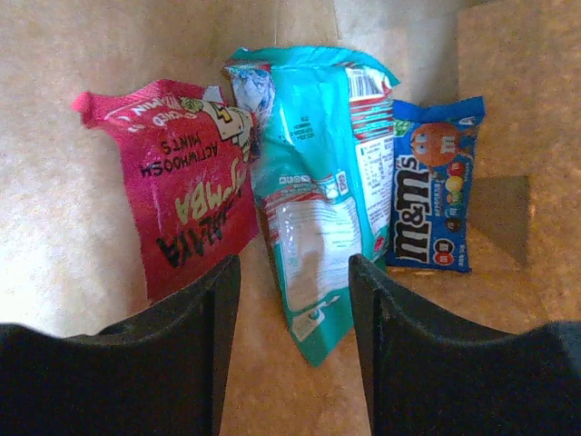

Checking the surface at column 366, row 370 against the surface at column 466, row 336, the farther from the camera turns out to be the surface at column 366, row 370.
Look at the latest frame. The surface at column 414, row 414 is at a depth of 7.1 cm.
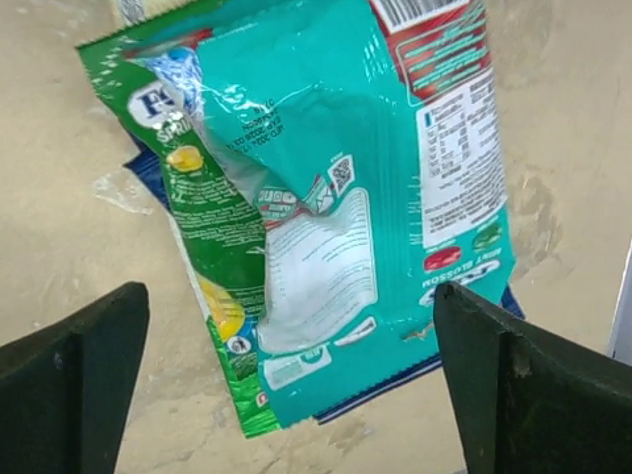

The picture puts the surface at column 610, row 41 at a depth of 32.6 cm.
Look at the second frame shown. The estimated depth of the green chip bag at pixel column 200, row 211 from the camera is 21.3 cm.
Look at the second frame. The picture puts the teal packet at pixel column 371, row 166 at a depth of 17.9 cm.
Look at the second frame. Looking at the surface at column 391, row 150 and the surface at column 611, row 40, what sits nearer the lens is the surface at column 391, row 150.
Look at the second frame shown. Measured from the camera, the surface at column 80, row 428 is 10.0 cm away.
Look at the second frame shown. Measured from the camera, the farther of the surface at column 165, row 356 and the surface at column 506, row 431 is the surface at column 165, row 356.
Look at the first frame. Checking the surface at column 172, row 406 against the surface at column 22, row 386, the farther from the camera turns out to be the surface at column 172, row 406.
